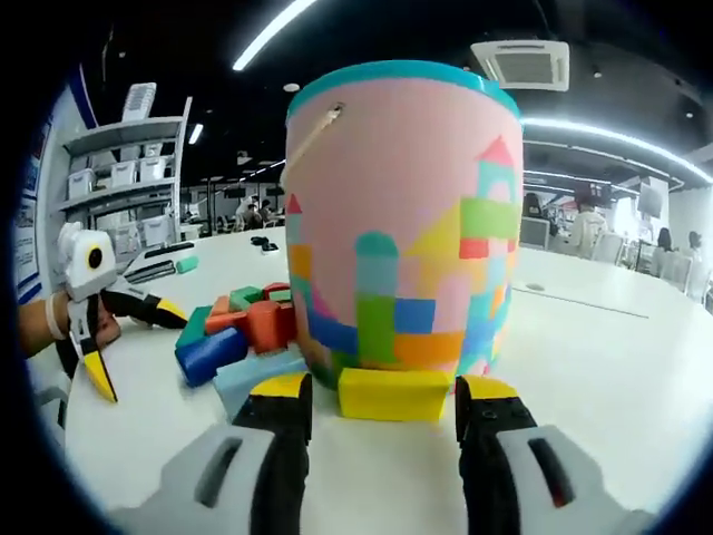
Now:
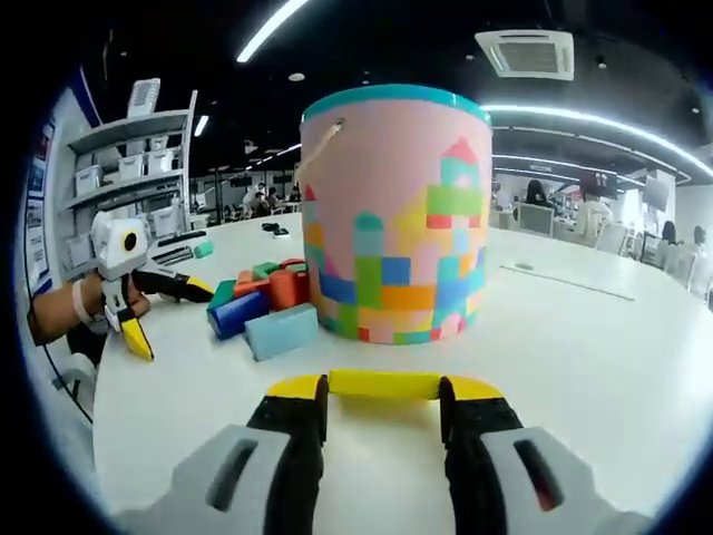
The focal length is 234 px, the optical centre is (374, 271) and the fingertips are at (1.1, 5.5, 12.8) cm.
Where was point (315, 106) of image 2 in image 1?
[307, 89]
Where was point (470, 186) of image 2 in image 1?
[506, 197]
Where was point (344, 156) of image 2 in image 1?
[343, 153]
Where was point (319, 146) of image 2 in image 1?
[308, 138]
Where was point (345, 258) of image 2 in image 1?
[344, 295]
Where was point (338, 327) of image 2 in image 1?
[331, 378]
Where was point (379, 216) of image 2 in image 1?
[392, 238]
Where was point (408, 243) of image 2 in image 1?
[432, 277]
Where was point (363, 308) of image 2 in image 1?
[367, 360]
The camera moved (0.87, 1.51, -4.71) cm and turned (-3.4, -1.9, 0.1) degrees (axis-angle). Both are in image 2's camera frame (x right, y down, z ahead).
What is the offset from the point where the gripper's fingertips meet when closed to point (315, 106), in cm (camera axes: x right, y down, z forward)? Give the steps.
In image 1: (307, 89)
Lens distortion: too large to triangulate
Depth by eye ≈ 14.8 cm
Right of the camera ≈ -4.7 cm
Down from the camera ≈ -13.1 cm
From the fingertips = (right, down, depth) − fingertips = (-4.7, -13.1, 14.8) − (1.1, 5.5, 12.8) = (-5.8, -18.6, 2.0) cm
If I closed now, would that point be between the fingertips? no
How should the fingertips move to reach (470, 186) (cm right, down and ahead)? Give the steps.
In image 1: (506, 197)
Lens distortion: too large to triangulate
Depth by eye ≈ 15.5 cm
Right of the camera ≈ 7.1 cm
Down from the camera ≈ -6.3 cm
From the fingertips = (right, down, depth) − fingertips = (7.1, -6.3, 15.5) − (1.1, 5.5, 12.8) = (6.0, -11.8, 2.7) cm
If I closed now, would that point be between the fingertips? no
